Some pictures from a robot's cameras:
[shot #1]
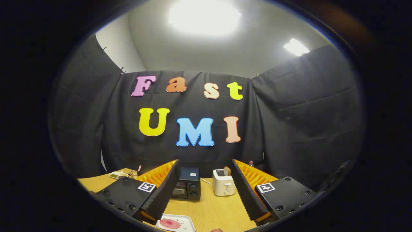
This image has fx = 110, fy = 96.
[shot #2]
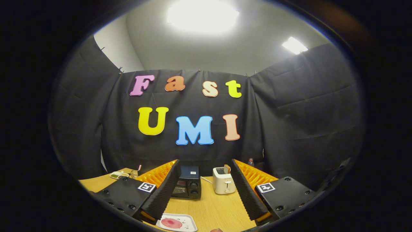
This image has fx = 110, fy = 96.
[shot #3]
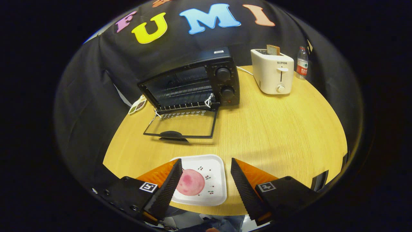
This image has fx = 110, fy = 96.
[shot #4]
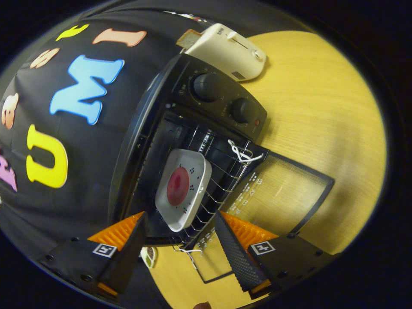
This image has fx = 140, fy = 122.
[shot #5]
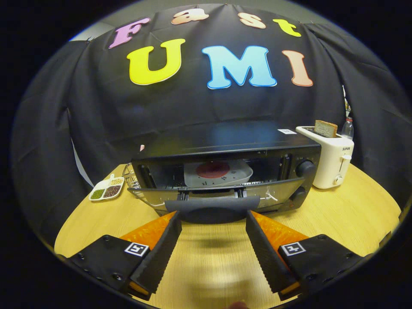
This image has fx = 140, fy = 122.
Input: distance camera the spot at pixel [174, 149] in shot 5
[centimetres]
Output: 20.9 centimeters.
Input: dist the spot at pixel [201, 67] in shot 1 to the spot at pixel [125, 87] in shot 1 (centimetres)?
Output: 146.0 centimeters.
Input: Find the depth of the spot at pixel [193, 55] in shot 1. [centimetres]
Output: 162.1 centimeters.
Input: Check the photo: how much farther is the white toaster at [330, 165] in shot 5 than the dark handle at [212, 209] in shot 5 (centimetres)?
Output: 9.8 centimeters.
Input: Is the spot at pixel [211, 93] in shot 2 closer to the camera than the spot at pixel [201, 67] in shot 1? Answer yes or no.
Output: Yes.
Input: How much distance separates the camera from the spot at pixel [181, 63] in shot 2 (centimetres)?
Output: 179.1 centimeters.
